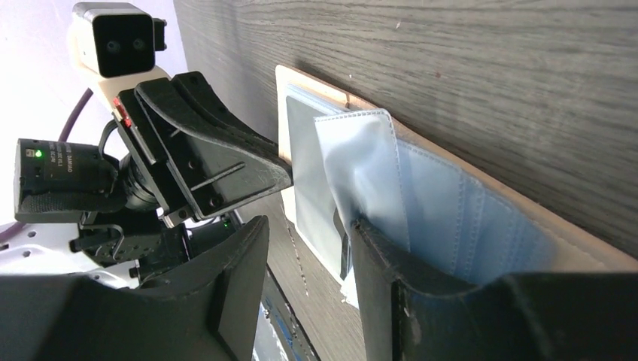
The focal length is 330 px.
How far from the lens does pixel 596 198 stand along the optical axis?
0.064 meters

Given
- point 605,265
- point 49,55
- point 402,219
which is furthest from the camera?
point 49,55

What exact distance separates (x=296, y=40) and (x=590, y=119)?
13.4cm

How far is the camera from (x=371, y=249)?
101 millimetres

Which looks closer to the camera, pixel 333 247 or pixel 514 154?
pixel 514 154

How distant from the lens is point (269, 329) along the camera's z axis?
0.472 metres

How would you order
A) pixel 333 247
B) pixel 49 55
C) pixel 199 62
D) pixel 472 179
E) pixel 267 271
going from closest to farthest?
1. pixel 472 179
2. pixel 333 247
3. pixel 267 271
4. pixel 199 62
5. pixel 49 55

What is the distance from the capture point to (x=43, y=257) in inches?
11.48

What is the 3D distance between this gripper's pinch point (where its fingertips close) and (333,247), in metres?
0.029

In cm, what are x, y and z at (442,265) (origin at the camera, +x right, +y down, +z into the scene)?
(4.2, 2.7, 10.6)

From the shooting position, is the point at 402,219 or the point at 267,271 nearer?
the point at 402,219

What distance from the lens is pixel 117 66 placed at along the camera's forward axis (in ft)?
0.717

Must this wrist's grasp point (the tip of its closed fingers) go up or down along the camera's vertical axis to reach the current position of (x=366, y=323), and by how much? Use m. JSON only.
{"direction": "down", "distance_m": 0.028}

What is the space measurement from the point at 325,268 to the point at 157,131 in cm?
14.2

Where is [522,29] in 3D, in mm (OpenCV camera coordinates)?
(44, -33, 68)

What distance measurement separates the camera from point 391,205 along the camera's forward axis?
0.120 meters

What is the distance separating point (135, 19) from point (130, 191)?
0.133 meters

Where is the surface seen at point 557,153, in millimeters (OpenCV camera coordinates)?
(51, -7, 68)

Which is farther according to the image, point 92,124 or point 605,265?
point 92,124

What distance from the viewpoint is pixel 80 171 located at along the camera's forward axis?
247mm

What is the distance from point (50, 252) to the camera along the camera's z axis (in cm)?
29.0

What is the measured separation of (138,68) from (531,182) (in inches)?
9.80

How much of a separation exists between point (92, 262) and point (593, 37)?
0.390 m

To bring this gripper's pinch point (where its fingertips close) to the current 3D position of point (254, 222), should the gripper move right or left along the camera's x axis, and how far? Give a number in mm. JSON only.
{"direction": "left", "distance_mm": 21}

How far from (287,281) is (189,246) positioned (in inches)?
8.15

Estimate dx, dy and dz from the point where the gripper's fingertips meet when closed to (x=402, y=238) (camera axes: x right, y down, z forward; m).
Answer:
(0.035, 0.002, -0.031)

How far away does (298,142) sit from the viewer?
170 mm
